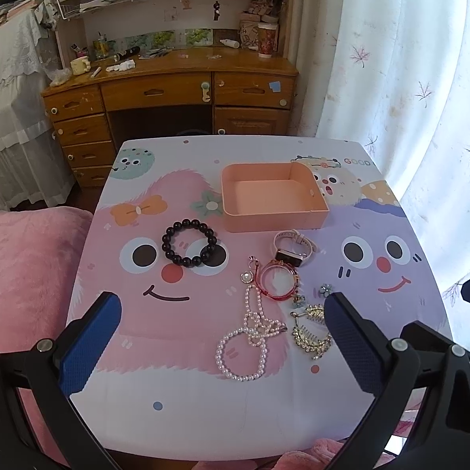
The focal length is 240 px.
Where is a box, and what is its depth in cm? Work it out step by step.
Location: (263, 196)
Edge pixels: (223, 198), (321, 194)
Size in the image = √((321 - 223)² + (198 - 194)²) = 98 px
Physical size ≈ 18.8 cm
Depth = focal length × physical size / size in the image = 240 × 18.8 / 98 = 46.0 cm
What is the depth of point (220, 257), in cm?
39.2
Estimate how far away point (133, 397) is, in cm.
24.7
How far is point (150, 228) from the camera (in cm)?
42.7
